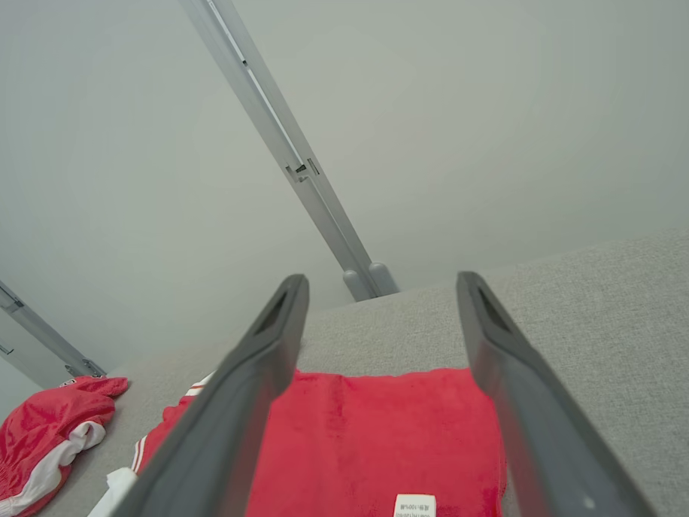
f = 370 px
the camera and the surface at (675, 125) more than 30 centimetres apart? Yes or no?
Yes.
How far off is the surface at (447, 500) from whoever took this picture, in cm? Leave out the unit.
23.4
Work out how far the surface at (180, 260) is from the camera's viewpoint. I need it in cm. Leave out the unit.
94.5
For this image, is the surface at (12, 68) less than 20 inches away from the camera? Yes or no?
No.
